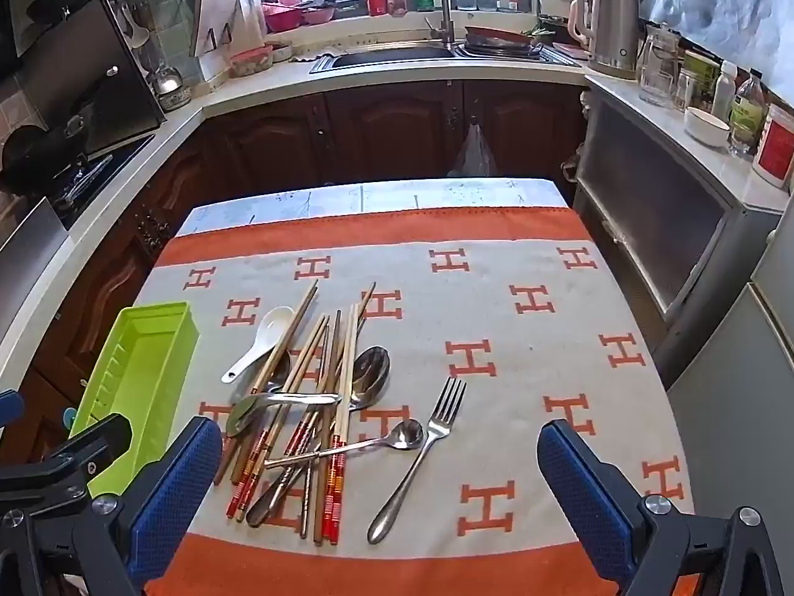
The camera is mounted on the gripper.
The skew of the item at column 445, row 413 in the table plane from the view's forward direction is 31 degrees.
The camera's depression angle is 46 degrees.
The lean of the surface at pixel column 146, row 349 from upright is 87 degrees.
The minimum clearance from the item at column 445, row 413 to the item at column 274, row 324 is 19 centimetres.
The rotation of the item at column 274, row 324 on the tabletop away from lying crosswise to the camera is 68 degrees.
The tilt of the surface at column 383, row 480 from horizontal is 0 degrees.
